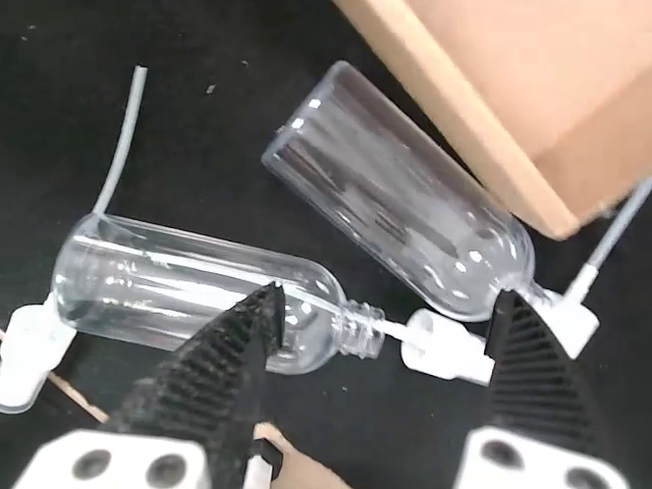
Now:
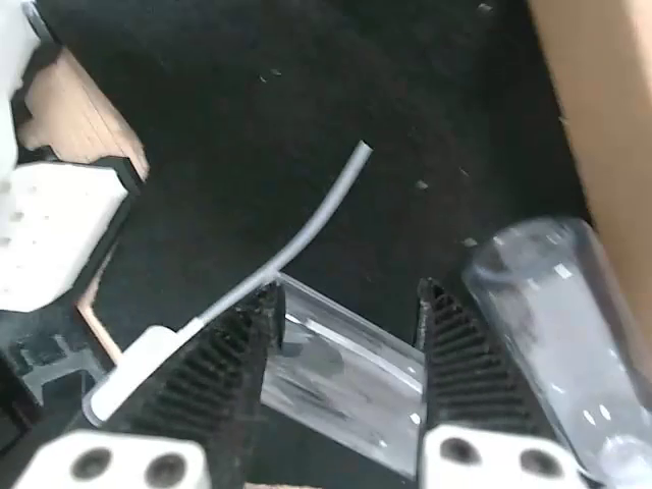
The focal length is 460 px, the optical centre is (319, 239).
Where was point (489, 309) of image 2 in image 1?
[289, 181]
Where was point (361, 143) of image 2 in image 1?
[137, 68]
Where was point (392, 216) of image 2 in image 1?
[197, 129]
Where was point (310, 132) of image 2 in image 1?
[86, 73]
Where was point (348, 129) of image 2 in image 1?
[120, 58]
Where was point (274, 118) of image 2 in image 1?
[49, 71]
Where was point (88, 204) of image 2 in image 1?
out of view
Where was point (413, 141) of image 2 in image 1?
[184, 48]
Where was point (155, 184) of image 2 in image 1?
out of view
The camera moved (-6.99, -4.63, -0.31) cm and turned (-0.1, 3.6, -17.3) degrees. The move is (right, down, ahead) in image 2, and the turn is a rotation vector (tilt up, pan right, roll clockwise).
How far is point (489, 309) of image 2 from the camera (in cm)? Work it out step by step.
Same point in image 1: (289, 181)
Lens distortion: small
Corrected for the turn = (289, 181) rotated by (0.1, -3.6, 17.3) degrees = (279, 169)
Shift in x = 279 - 489 = -210 px
Pixels from centre = 279 - 319 = -40 px
Depth = (focal length × move right - pixels from centre × move ahead) / shift = (460 × (-6.99) - (-40) × (-0.31)) / (-210) = (-3215.4 - 12.4) / (-210) = -3227.8 / (-210) = 15.4 cm
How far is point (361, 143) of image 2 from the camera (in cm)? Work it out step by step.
Same point in image 1: (137, 68)
Lens distortion: small
Corrected for the turn = (137, 68) rotated by (0.1, -3.6, 17.3) degrees = (164, 11)
Shift in x = 164 - 361 = -197 px
Pixels from centre = 164 - 319 = -155 px
Depth = (focal length × move right - pixels from centre × move ahead) / shift = (460 × (-6.99) - (-155) × (-0.31)) / (-197) = (-3215.4 - 48.05) / (-197) = -3263.45 / (-197) = 16.6 cm
